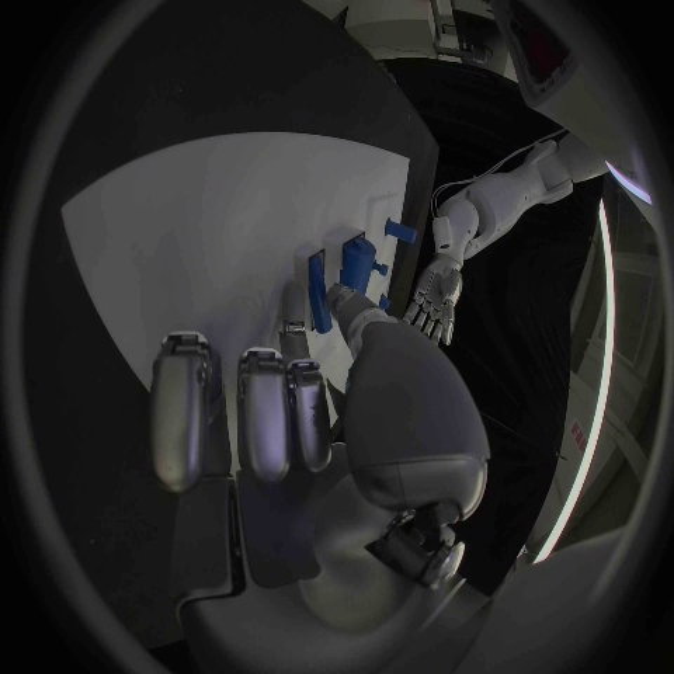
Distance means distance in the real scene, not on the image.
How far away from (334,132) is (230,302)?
13.0cm

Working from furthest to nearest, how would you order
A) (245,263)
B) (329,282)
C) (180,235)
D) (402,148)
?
(402,148), (329,282), (245,263), (180,235)

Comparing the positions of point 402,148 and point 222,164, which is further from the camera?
point 402,148

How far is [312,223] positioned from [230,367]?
0.335ft

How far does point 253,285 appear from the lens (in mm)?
110

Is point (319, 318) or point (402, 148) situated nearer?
point (319, 318)

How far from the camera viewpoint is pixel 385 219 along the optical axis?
0.783 ft

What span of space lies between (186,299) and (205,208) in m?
0.037

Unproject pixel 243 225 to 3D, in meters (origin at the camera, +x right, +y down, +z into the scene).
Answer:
(-0.048, -0.049, 0.090)

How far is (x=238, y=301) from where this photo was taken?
0.341ft

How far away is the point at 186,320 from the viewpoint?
3.08 inches

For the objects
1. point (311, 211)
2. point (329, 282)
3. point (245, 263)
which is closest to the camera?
point (245, 263)

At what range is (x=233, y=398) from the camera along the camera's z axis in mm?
124

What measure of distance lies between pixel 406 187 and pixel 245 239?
1.059ft

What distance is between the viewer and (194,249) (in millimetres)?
72

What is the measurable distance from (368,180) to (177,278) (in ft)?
0.639

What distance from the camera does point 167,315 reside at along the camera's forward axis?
0.228ft

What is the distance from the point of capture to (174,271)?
67 millimetres

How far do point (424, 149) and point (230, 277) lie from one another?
0.477m

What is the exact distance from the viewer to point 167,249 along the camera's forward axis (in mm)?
61

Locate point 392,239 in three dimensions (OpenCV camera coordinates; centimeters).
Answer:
(10.3, -13.2, 29.5)

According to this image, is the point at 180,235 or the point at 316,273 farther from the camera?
the point at 316,273

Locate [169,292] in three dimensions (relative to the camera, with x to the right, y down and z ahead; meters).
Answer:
(-0.075, -0.016, 0.067)
